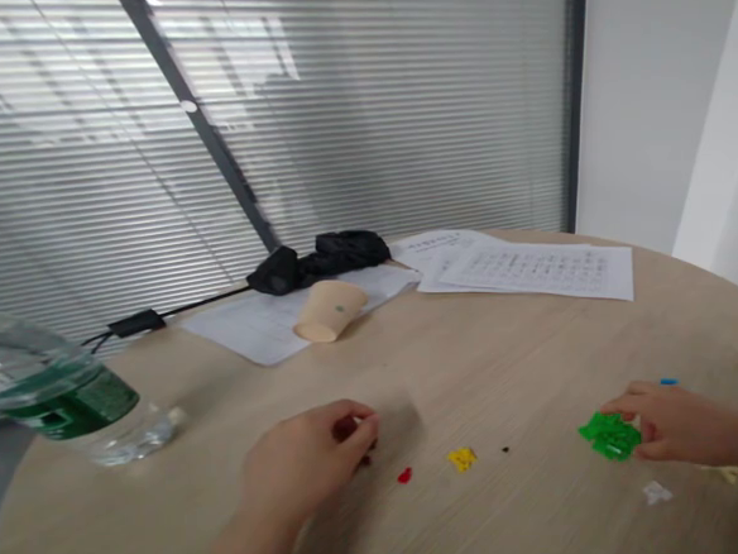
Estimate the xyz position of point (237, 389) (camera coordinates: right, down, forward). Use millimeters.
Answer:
(-133, 164, 502)

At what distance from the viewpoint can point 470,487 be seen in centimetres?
30.4

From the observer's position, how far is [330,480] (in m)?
0.28

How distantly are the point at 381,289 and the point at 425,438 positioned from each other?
1.107 ft

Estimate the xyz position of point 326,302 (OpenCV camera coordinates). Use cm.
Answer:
(-4.9, 4.4, 56.5)

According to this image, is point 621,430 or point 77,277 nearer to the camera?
point 621,430

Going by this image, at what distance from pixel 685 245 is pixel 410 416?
1.06 m

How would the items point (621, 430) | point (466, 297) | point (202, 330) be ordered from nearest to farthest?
point (621, 430)
point (466, 297)
point (202, 330)

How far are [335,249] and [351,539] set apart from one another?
0.53 m

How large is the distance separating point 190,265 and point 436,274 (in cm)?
103.4

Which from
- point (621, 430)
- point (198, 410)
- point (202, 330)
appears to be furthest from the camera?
point (202, 330)

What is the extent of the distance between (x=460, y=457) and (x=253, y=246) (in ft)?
4.26

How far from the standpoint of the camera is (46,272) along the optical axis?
5.041 feet

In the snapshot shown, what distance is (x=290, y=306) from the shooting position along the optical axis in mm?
689

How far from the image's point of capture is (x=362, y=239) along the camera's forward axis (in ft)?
2.42

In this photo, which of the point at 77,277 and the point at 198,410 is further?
the point at 77,277

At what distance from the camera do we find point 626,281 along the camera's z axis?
52.7cm

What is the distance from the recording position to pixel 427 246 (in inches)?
32.03

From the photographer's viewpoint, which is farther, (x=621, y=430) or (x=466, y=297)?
(x=466, y=297)

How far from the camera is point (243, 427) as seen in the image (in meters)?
0.44

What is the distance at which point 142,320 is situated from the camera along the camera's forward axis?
0.66 m

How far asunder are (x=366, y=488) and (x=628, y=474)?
214 mm

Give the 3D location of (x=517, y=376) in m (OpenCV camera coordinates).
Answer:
(0.156, 0.143, 0.409)
